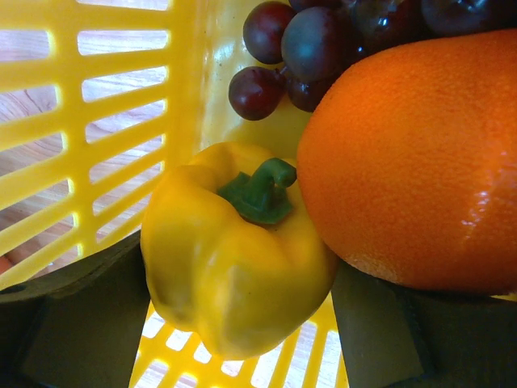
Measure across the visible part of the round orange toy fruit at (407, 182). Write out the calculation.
Real size ≈ 5.7 cm
Edge pixels: (407, 44), (407, 286)
Size in the image = 286 - 44 = 242 px
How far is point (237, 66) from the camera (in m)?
0.138
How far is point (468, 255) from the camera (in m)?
0.063
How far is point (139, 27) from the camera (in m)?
0.102
